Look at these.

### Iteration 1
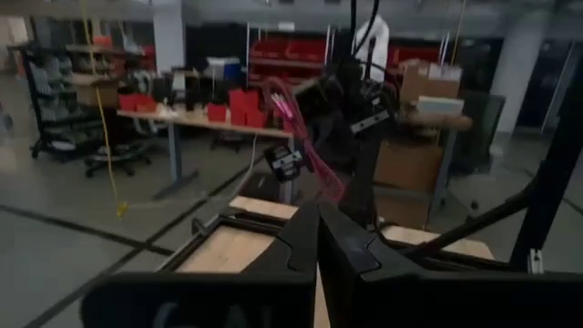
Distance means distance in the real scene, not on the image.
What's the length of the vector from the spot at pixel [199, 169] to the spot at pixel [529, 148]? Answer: About 5.35 metres apart.

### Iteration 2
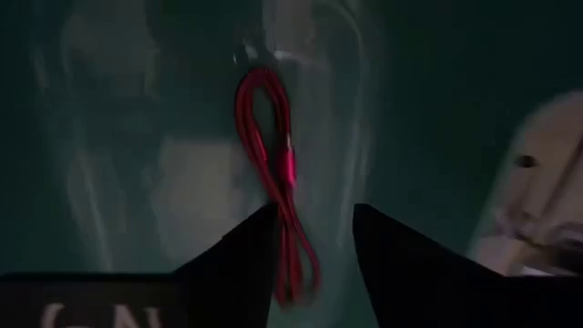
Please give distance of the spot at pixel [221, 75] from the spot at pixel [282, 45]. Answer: About 0.03 metres apart.
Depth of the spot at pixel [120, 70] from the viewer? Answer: It's 0.12 metres away.
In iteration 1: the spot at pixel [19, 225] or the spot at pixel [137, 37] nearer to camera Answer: The spot at pixel [19, 225], by the look of it.
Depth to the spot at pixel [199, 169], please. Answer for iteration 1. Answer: 3.62 metres from the camera.
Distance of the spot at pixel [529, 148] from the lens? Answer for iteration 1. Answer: Roughly 4.96 metres from the viewpoint.
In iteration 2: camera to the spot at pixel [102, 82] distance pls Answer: About 0.12 metres from the camera.
